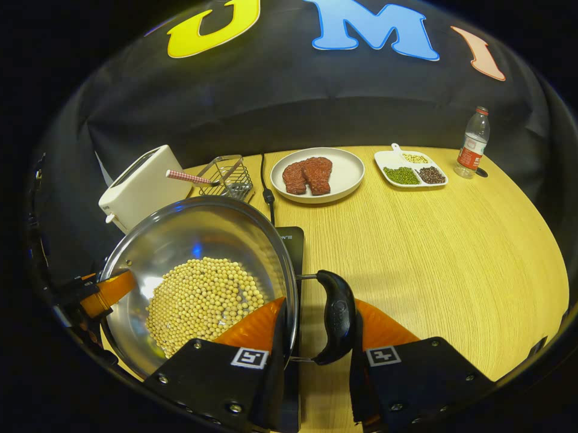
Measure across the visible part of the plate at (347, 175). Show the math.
Actual size ≈ 20.3 cm
Opposite edges: (270, 175), (363, 175)
Size in pixels = 363 - 270 = 93 px
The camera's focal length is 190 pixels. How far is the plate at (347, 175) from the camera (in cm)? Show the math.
Depth = focal length * actual size / size in pixels = 190 * 20.3 / 93 = 41.5 cm
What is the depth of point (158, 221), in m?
0.198
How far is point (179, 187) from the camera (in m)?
0.389
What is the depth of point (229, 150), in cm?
52.2
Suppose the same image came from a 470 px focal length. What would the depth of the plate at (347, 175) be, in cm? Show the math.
Depth = focal length * actual size / size in pixels = 470 * 20.3 / 93 = 102.6 cm
